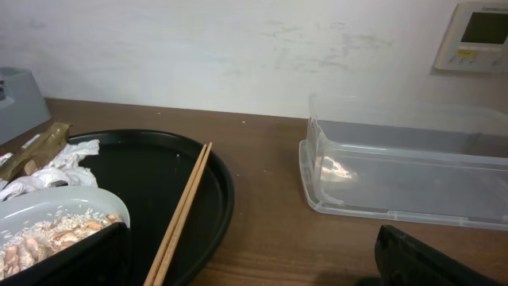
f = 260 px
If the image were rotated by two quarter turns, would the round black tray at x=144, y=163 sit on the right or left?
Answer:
Right.
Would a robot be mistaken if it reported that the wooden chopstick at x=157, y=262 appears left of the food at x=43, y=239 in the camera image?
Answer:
Yes.
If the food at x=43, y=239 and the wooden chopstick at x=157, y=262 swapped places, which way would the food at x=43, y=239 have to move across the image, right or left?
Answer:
Right.
